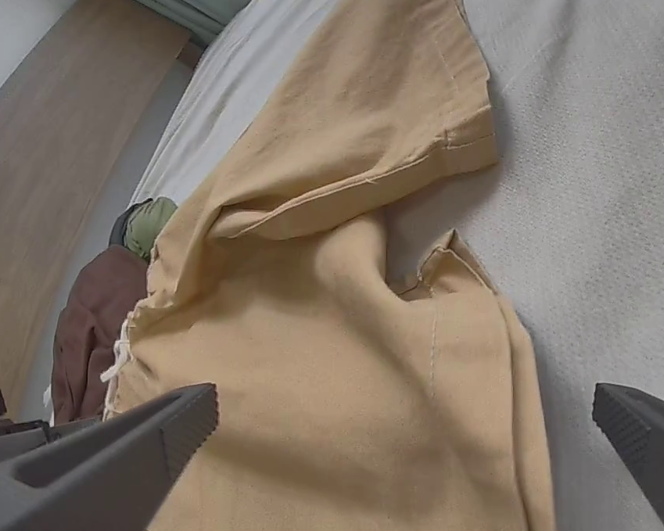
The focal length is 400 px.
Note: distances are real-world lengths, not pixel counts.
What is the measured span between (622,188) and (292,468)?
171 mm

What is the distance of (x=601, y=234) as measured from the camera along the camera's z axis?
10.9cm

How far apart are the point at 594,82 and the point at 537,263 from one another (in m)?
0.075

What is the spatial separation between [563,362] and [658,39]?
12.0cm

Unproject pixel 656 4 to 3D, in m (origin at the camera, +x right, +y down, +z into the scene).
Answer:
(0.124, -0.097, 0.103)

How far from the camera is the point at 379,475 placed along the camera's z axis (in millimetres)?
142

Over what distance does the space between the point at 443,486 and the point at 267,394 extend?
0.286 ft

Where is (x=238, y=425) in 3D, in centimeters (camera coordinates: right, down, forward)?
(-4.5, 7.5, 19.0)

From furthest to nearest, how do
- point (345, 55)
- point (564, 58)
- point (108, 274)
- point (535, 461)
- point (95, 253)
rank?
point (95, 253) → point (108, 274) → point (345, 55) → point (564, 58) → point (535, 461)

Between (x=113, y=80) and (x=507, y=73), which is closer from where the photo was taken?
(x=507, y=73)

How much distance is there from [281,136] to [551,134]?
163 mm

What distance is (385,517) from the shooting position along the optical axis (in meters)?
0.141

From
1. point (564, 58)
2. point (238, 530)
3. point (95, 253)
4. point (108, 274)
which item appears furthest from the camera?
point (95, 253)

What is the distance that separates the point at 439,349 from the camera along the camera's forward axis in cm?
13.2

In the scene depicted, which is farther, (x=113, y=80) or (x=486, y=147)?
(x=113, y=80)

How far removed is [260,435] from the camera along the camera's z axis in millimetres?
181

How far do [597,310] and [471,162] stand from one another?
0.078 metres

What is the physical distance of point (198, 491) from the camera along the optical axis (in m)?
0.260

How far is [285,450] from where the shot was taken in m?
0.173

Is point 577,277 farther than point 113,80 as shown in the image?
No

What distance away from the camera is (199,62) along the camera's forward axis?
4.149ft

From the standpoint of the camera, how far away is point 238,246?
0.246 metres

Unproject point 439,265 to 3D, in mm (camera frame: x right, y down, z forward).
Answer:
(43, 1, 158)
